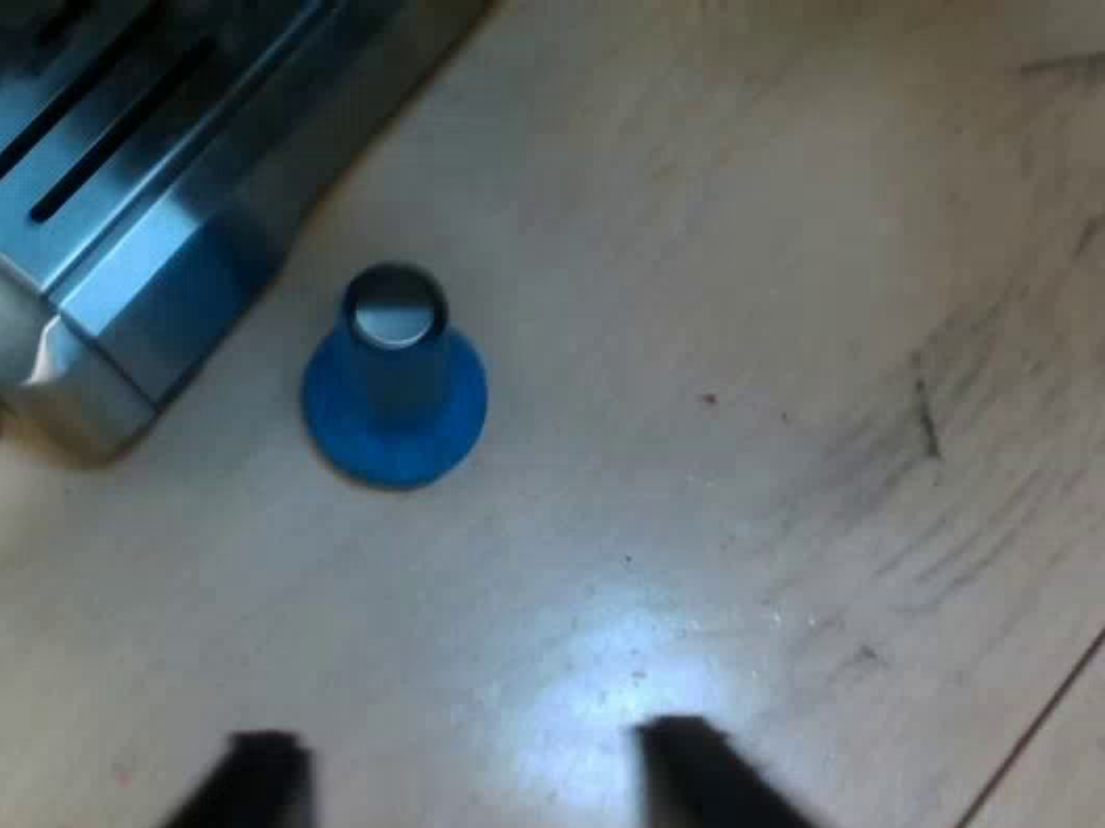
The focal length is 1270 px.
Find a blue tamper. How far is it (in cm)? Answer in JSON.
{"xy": [393, 382], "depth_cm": 29.9}
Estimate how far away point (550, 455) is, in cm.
35.3
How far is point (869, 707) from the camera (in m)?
0.34
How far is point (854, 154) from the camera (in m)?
0.38
